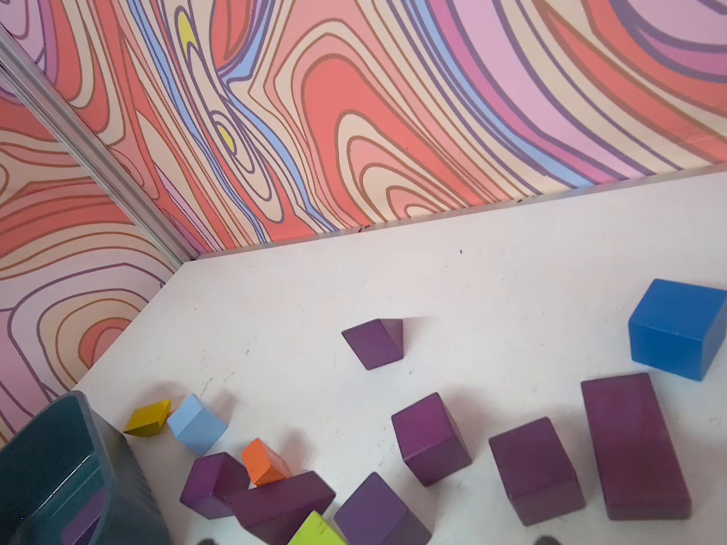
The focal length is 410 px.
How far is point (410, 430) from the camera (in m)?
0.219
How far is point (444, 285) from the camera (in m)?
0.334
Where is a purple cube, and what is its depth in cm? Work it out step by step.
Pixel: (541, 483)
Edge pixels: (503, 484), (569, 460)
Size in pixels = √((569 − 503)² + (484 − 460)²) = 70 px
True size ≈ 2.9 cm
Depth = focal length × true size / size in pixels = 410 × 2.9 / 70 = 17.0 cm
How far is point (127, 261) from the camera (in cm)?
68.8
